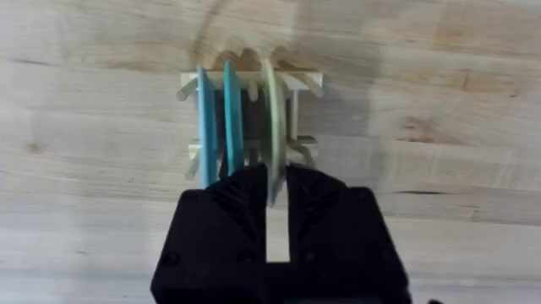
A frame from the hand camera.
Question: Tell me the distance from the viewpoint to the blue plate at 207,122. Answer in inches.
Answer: 7.5 inches

